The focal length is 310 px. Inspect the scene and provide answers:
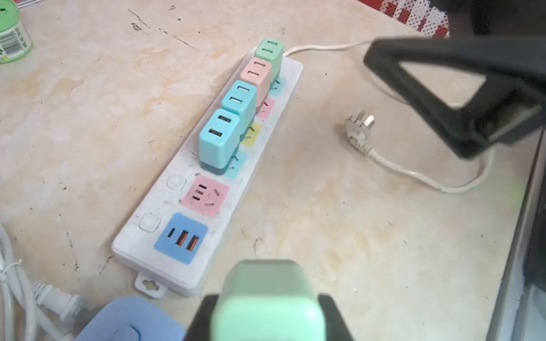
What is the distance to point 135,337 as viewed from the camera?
22.4 cm

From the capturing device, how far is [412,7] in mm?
605

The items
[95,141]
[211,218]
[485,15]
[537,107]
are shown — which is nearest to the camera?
[537,107]

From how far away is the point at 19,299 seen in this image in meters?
0.232

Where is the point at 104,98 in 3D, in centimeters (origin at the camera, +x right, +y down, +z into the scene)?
(-21.0, -8.5, 37.6)

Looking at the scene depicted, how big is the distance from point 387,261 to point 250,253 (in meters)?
0.134

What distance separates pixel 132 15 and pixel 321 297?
525mm

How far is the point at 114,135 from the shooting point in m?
0.349

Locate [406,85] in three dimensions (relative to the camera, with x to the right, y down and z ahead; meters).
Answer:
(0.065, -0.039, 0.148)

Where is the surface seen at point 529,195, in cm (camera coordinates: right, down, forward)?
(30.6, 2.7, 37.8)

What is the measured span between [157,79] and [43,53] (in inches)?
6.35

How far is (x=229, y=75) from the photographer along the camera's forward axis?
0.428m

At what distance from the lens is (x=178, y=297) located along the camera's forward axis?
271 millimetres

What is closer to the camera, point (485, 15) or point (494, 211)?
point (485, 15)

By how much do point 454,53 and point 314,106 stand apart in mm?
290

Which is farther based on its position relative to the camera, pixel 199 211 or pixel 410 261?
pixel 410 261

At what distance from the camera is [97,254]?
11.02 inches

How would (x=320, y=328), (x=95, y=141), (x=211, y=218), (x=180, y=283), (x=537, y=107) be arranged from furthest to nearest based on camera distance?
(x=95, y=141), (x=211, y=218), (x=180, y=283), (x=537, y=107), (x=320, y=328)

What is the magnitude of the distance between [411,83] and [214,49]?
370 millimetres

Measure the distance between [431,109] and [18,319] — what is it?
0.323 metres

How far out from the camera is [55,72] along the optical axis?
15.33 inches

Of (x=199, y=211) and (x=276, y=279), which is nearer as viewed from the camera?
(x=276, y=279)

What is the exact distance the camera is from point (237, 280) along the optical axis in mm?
82
